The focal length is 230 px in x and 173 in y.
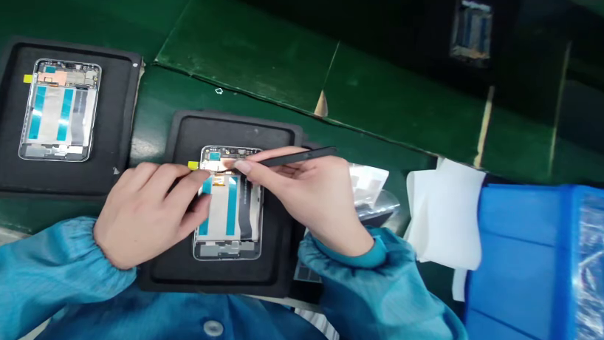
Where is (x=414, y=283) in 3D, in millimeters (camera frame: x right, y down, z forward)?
(87, 129, 286)

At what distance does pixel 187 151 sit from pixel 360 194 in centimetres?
28.0

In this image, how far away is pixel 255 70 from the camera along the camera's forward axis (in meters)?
0.317

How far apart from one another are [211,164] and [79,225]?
5.97 inches

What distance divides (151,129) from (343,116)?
0.287 metres

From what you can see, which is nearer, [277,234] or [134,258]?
[134,258]

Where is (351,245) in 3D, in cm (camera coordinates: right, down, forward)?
(3.5, 8.1, 24.2)

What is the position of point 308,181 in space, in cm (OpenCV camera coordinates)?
(0.4, 1.2, 23.2)

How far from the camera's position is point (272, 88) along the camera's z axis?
334 mm

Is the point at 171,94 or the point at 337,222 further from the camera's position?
the point at 171,94

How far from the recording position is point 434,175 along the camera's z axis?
1.620ft

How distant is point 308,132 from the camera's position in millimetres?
381

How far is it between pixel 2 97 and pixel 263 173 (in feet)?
1.038

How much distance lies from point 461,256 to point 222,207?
1.416 ft

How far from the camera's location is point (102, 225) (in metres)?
0.164

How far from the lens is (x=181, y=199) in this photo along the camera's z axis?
0.182 m

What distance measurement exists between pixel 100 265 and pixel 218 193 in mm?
138

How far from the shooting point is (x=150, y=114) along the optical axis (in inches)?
10.07

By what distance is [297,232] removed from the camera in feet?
1.010

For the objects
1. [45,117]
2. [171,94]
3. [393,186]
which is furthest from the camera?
[393,186]

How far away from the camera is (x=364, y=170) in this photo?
417mm

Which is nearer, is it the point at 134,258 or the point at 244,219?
the point at 134,258

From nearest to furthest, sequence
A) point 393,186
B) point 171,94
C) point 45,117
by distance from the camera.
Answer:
point 45,117
point 171,94
point 393,186
